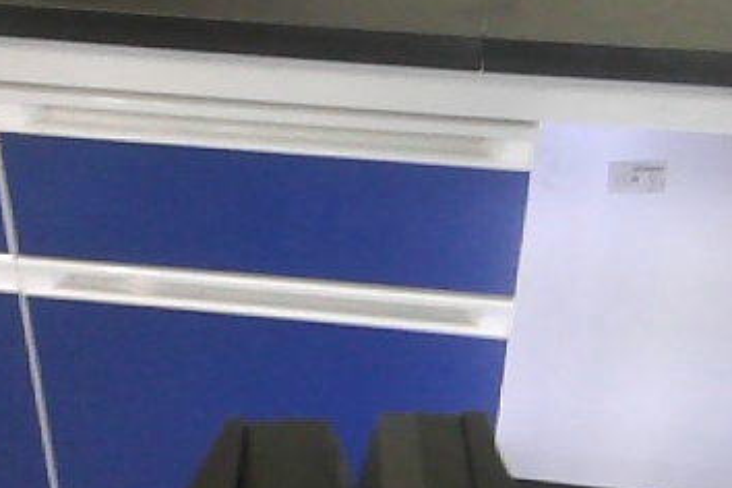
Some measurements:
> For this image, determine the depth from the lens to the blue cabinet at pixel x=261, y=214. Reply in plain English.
It's roughly 75.2 cm from the lens.
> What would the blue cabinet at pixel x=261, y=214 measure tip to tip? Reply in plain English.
Around 37.9 cm, longest side.
